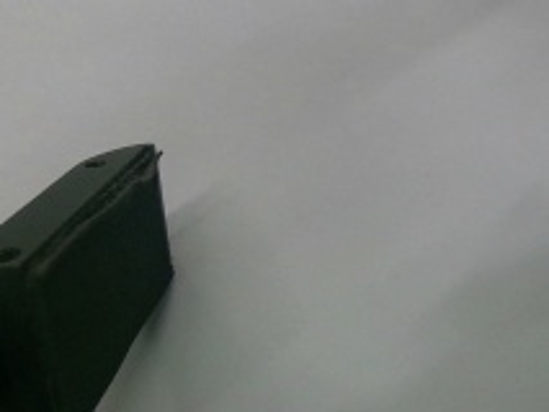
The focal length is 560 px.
Give me the direct distance from the surface at (498, 276) to the surface at (150, 276). [mm] The straight-line distance between the surface at (498, 276) and the surface at (150, 276) is 56 mm.
Give me the direct distance from the surface at (94, 356) to the surface at (1, 155). [mm] The straight-line distance between the surface at (94, 356) and the surface at (1, 155) is 52 mm.
Give me the direct distance from the surface at (130, 75) to the surface at (284, 318). [mm] The straight-line distance between the surface at (130, 75) and the surface at (284, 318) is 58 mm.
the depth at the surface at (150, 276)? [mm] The distance from the camera to the surface at (150, 276) is 90 mm.
What's the distance from my viewpoint to the surface at (94, 356)? [mm] The estimated depth of the surface at (94, 356) from the camera is 77 mm.
What's the distance to the surface at (498, 276) from the camera position? [mm] The distance from the camera to the surface at (498, 276) is 90 mm.
Of the two, the surface at (130, 75) and the surface at (284, 318), which one is farther back? In terms of distance to the camera, between the surface at (130, 75) and the surface at (284, 318) the larger belongs to the surface at (130, 75).
What's nearer the camera in this picture, the surface at (50, 348) or the surface at (1, 155)? Depth-wise, of the surface at (50, 348) and the surface at (1, 155), the nearer is the surface at (50, 348).
